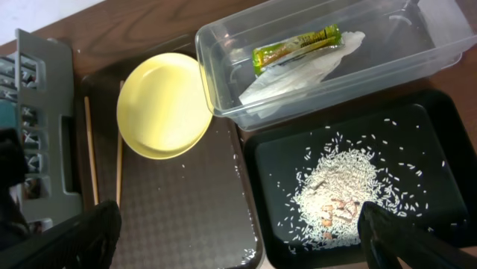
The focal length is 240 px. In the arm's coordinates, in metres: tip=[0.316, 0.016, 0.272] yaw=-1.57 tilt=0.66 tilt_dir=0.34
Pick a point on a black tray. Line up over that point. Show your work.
Black tray: pixel (434, 143)
Going straight down, the gripper lands at: (283, 191)
Gap right in the image ≈ 0.202 m
Gap up in the image ≈ 0.067 m
Image right, in the arm's axes = (cos(yaw), sin(yaw)) = (cos(-1.57), sin(-1.57)) = (0.001, -1.000)
Image up, in the arm's axes = (-sin(yaw), cos(yaw)) = (1.000, 0.001)
Move = gap right * image right + gap up * image up = 0.202 * (0.001, -1.000) + 0.067 * (1.000, 0.001) = (0.067, -0.202) m
New position = tip + move = (0.316, 0.016) + (0.067, -0.202) = (0.383, -0.186) m
Distance to move = sqrt(0.067^2 + (-0.202)^2) = 0.213 m
Lined up before moving (within 0.02 m)? 0.213 >= 0.02, so no
